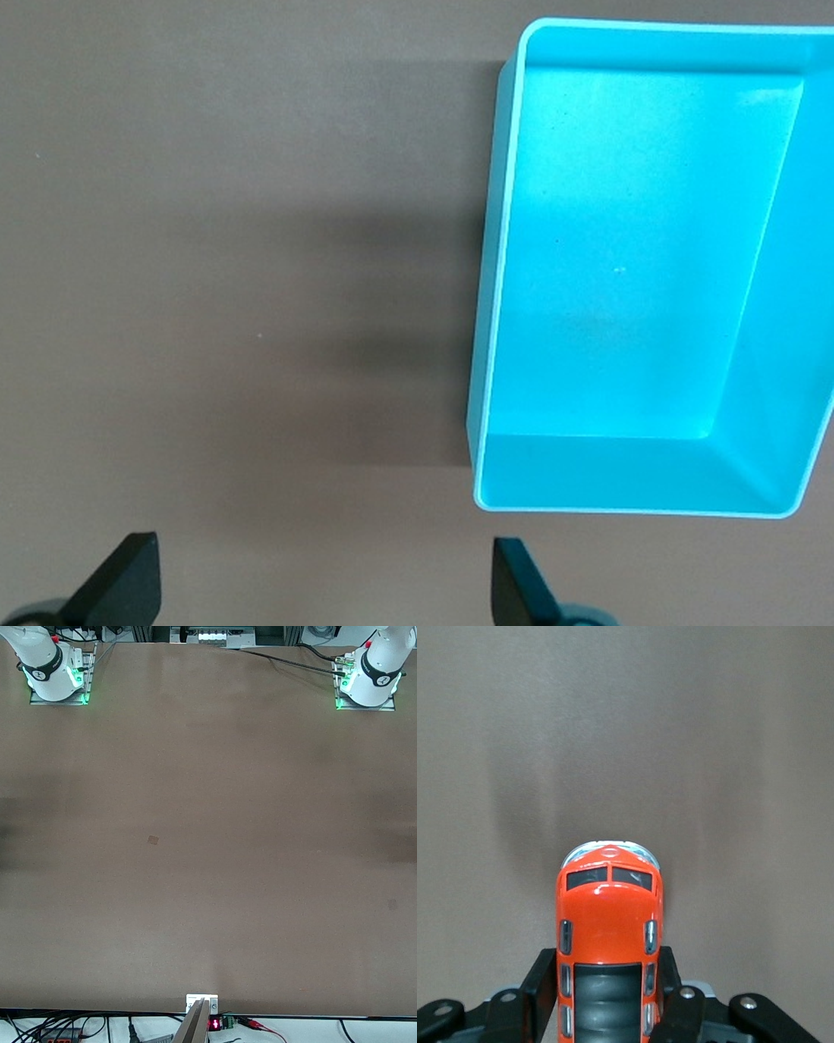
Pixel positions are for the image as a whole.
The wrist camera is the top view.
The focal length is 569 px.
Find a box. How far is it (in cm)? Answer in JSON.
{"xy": [498, 284], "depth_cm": 36.1}
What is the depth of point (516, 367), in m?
0.487
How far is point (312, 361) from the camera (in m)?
0.488
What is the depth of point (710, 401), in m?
0.494
